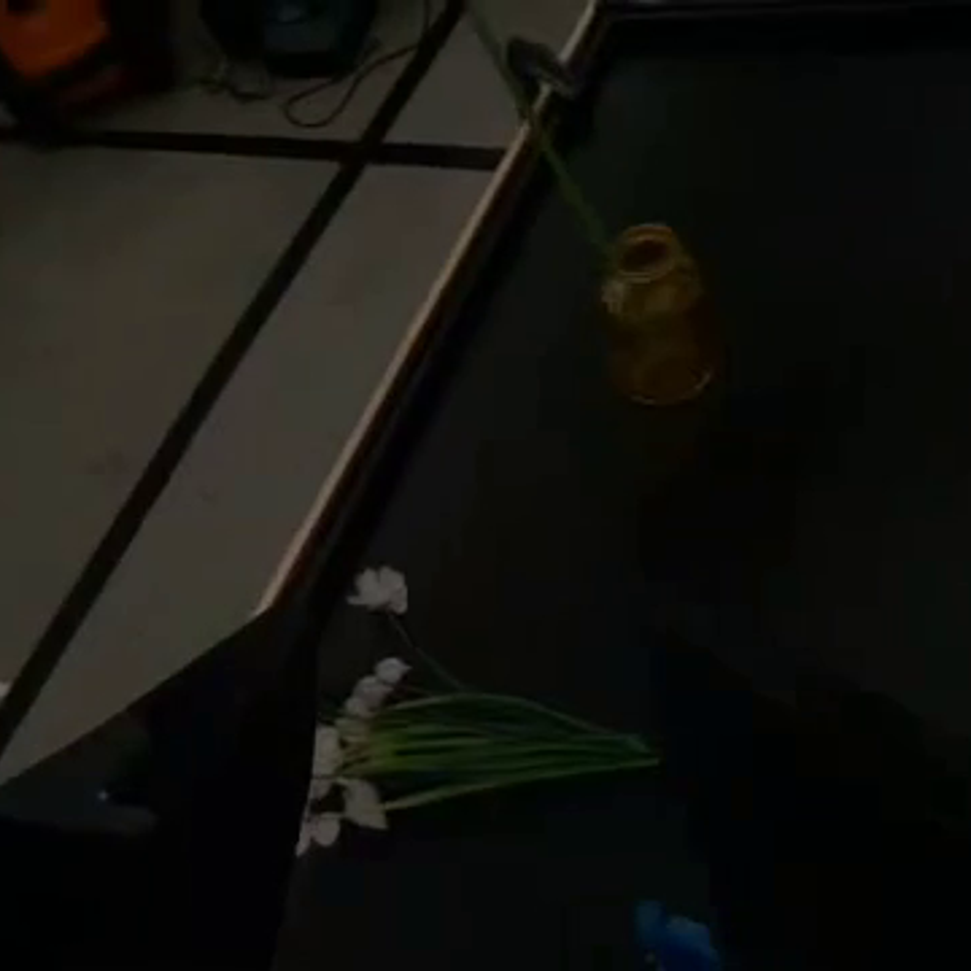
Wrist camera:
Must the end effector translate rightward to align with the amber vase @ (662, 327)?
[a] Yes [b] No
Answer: a
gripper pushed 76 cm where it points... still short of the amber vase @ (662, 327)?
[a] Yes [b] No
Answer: b
